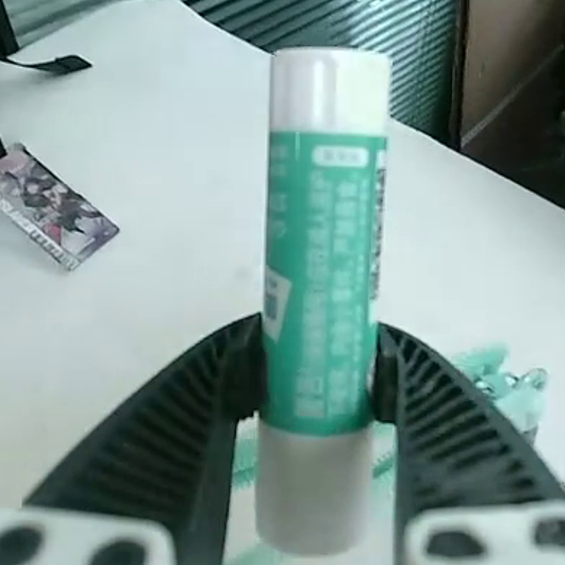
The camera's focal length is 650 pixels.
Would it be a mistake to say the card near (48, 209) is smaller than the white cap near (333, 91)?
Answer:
yes
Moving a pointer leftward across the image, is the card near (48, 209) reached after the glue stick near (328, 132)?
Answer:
yes
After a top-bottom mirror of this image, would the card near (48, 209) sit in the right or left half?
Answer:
left
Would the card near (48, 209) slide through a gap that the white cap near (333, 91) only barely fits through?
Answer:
no
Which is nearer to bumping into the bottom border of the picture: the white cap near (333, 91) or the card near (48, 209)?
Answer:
the card
